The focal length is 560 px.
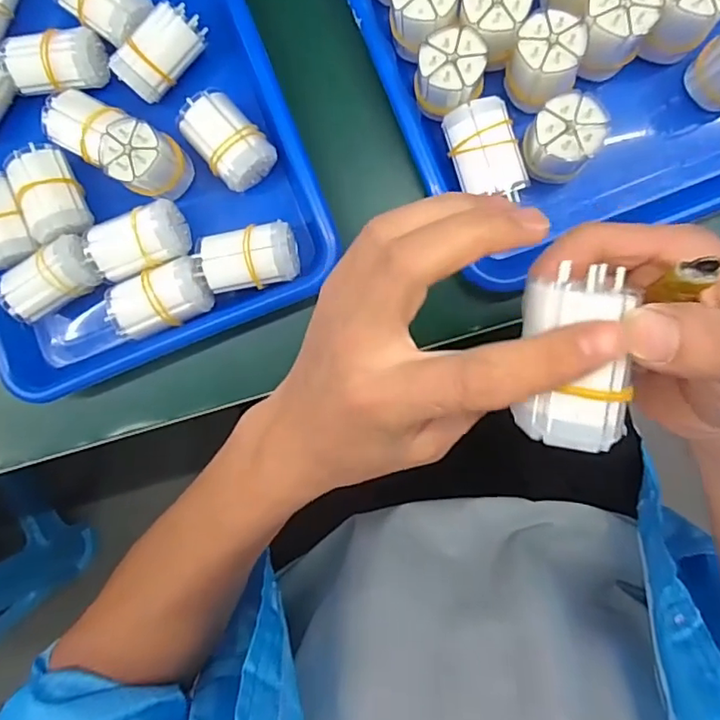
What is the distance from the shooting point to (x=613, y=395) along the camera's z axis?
0.655ft

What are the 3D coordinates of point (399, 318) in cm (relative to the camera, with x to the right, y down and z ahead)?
(1.4, -1.8, 20.3)

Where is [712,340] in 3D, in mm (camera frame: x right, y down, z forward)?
(115, -9, 187)

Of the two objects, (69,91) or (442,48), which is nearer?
(442,48)

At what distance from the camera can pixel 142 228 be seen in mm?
339

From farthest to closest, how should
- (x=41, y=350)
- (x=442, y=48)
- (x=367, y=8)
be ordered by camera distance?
(x=41, y=350), (x=367, y=8), (x=442, y=48)

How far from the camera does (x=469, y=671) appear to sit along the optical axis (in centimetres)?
31.7

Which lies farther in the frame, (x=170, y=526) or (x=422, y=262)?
(x=170, y=526)

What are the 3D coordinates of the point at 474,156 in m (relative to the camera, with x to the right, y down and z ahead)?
(0.069, -0.126, 0.322)

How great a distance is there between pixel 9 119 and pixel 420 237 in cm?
37.0

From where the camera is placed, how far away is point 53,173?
359mm

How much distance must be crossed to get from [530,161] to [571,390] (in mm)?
191

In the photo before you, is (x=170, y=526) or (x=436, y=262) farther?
(x=170, y=526)

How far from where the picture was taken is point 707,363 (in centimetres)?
19.0

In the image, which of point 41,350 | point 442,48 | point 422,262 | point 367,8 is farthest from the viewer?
point 41,350

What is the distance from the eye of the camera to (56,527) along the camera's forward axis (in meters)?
1.14

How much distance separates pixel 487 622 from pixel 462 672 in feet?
0.14

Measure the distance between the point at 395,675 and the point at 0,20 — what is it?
0.49m

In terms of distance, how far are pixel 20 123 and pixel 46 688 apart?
0.36 m

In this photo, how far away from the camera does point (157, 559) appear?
1.094 feet

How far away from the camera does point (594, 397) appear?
7.89 inches

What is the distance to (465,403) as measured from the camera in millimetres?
192

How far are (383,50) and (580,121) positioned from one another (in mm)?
129
